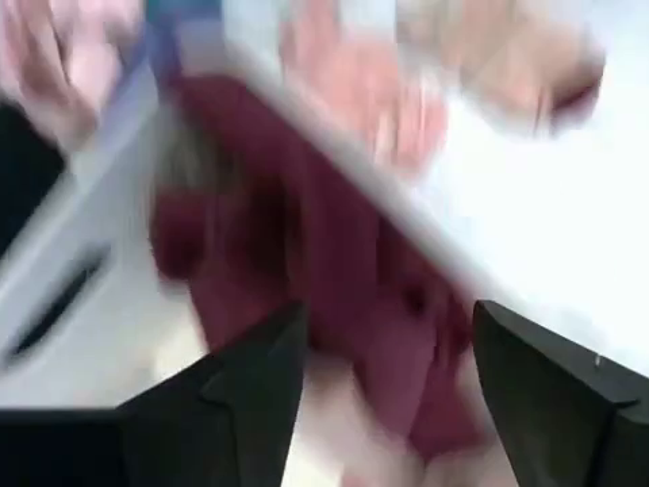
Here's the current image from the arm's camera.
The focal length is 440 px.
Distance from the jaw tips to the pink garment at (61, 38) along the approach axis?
0.271 metres
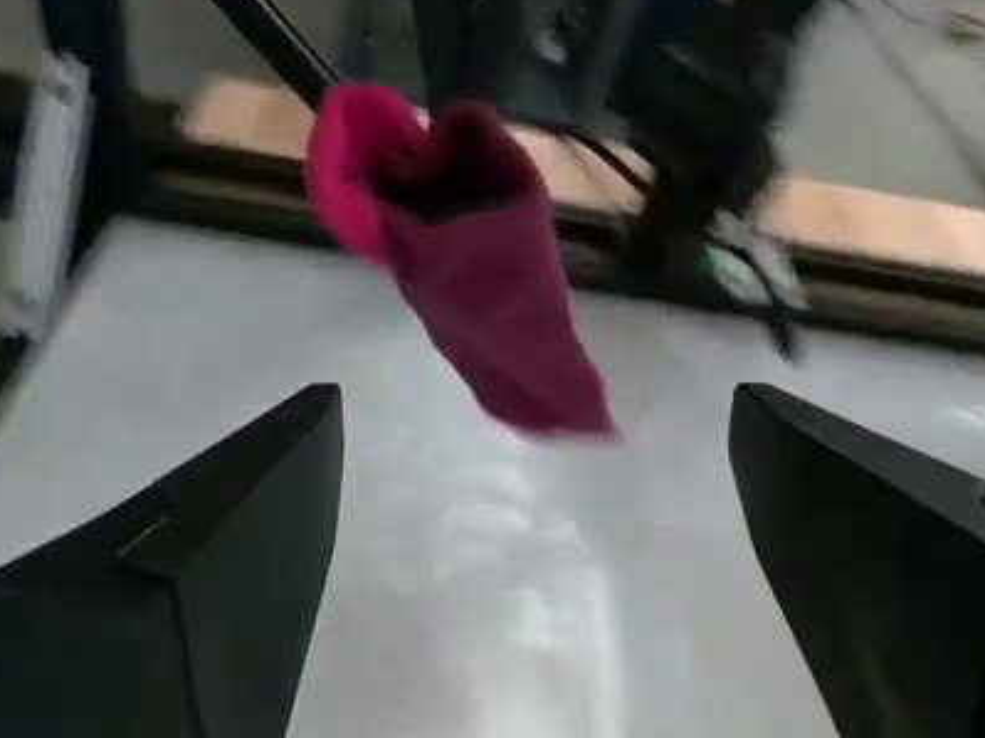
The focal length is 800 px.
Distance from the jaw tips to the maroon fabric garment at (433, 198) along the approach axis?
0.097 metres
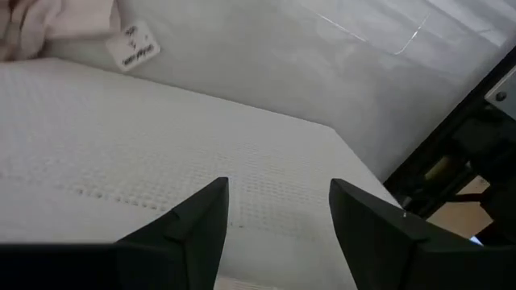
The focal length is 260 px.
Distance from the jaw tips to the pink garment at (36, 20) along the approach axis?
0.191 metres
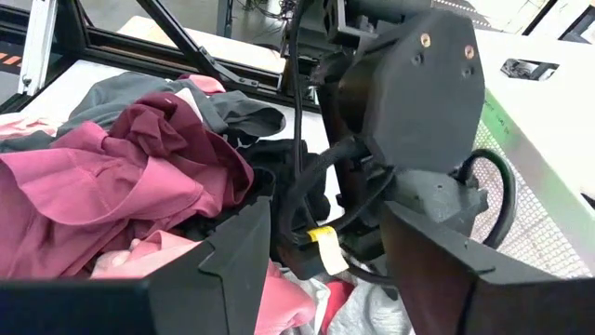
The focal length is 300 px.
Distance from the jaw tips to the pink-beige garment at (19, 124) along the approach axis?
0.200 metres
